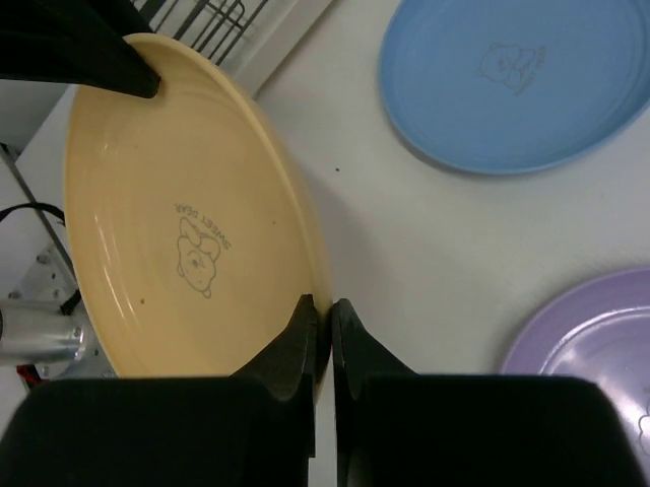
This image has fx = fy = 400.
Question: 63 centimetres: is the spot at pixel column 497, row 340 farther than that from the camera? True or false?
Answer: false

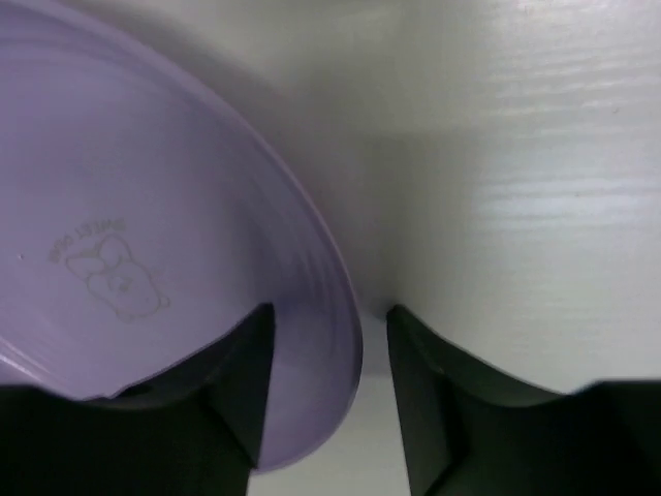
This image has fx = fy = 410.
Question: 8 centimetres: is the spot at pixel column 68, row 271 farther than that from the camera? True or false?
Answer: true

